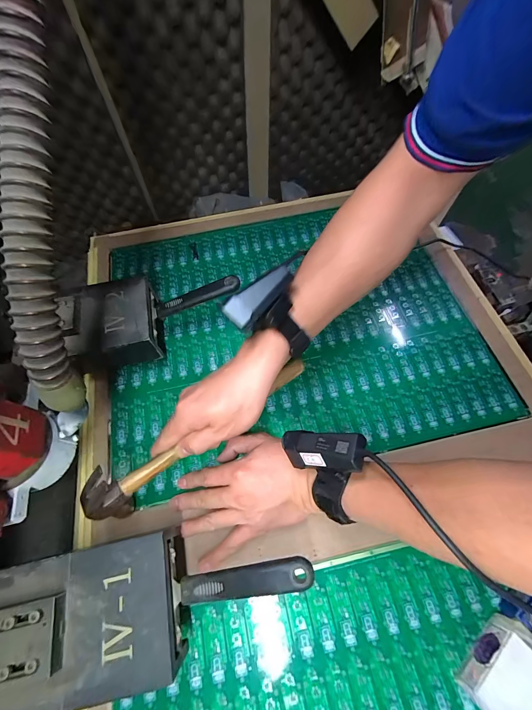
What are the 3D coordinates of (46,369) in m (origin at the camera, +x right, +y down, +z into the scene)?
(-0.178, 0.012, 0.224)

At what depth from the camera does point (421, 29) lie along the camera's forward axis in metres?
0.411

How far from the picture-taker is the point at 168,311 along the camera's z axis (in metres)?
0.377

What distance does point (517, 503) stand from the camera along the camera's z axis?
6.99 inches

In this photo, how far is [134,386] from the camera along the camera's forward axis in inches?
15.87

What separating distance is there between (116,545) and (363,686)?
0.273 metres

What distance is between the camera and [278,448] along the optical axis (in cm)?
32.3

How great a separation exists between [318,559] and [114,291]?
410 mm

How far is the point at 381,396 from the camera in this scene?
401 mm

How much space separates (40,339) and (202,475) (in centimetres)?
21.3

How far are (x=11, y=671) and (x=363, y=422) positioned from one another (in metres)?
0.398

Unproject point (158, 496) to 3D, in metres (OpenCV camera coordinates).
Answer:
(-0.134, 0.174, 0.344)

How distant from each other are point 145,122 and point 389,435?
760 millimetres

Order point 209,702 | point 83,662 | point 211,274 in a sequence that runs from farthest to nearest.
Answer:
1. point 211,274
2. point 209,702
3. point 83,662

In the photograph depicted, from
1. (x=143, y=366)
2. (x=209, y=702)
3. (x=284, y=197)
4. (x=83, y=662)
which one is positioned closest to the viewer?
(x=83, y=662)

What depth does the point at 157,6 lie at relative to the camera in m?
0.463

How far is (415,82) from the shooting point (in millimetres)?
468

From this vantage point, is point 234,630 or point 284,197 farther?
point 284,197

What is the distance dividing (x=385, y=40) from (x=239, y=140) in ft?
1.215

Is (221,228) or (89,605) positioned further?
(221,228)

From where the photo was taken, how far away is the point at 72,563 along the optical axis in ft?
0.800

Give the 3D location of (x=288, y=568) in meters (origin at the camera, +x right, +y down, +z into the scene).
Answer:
(0.019, 0.183, 0.243)

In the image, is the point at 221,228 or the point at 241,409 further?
the point at 221,228
